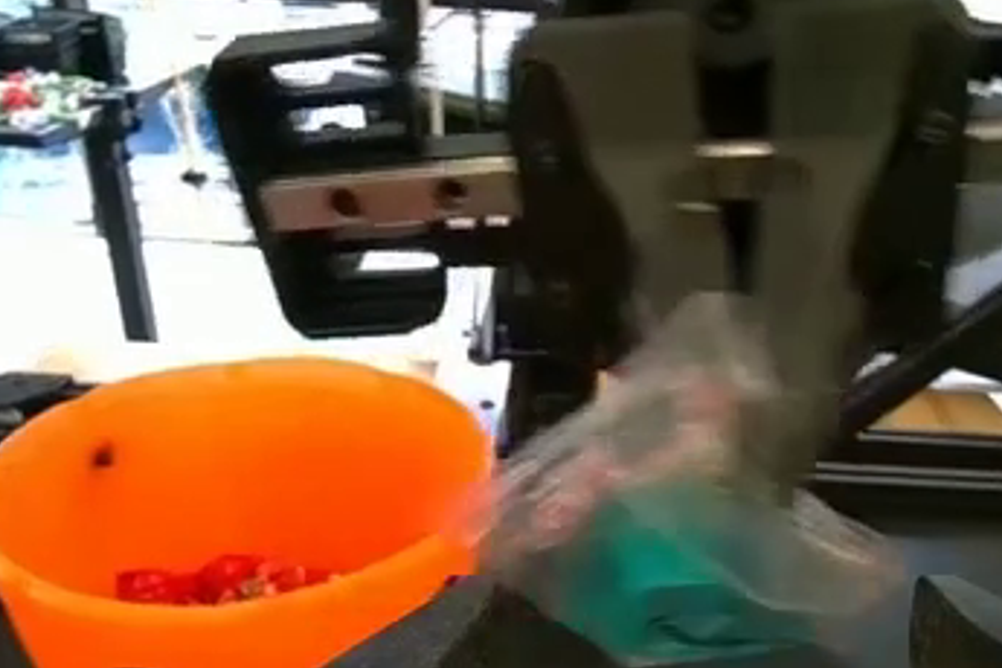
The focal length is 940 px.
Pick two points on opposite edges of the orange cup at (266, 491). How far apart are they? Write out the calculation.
True size ≈ 16.9 cm
Edges: (19, 637), (438, 392)
Size in pixels = √((438 − 19)² + (637 − 392)²) = 485 px
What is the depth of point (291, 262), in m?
0.18
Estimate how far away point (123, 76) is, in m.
1.92
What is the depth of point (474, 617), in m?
0.09
